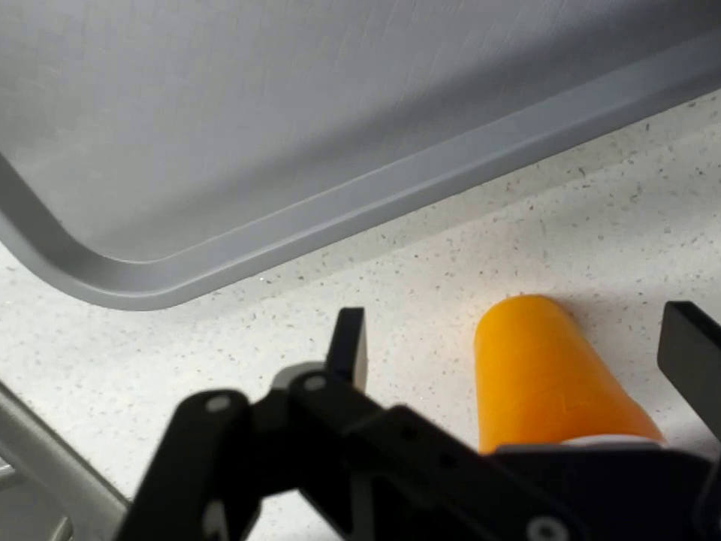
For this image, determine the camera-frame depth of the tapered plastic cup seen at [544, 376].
225mm.
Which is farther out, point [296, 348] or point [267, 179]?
Point [296, 348].
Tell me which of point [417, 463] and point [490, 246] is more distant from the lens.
Point [490, 246].
